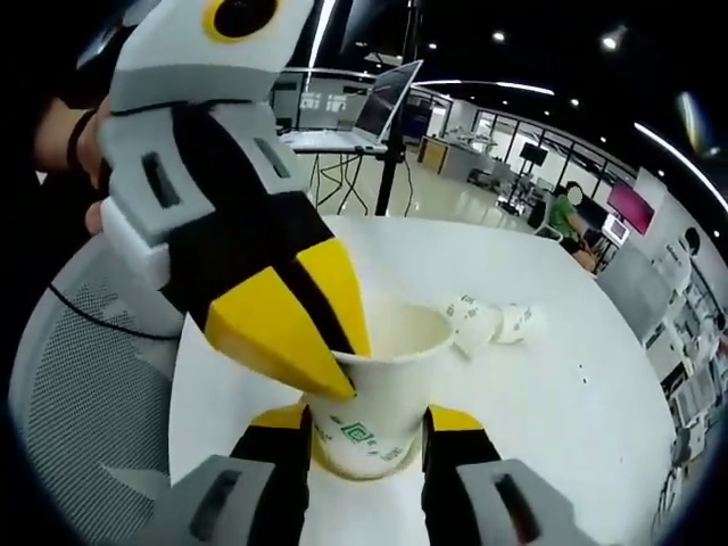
[INFO] true distance point 454,242 to point 473,97: 6.316 m
[INFO] true distance point 332,430 to point 328,423: 0.004 m
[INFO] true distance point 350,413 to point 438,145: 4.922 m
[INFO] distance from camera to point 332,430: 0.091 m
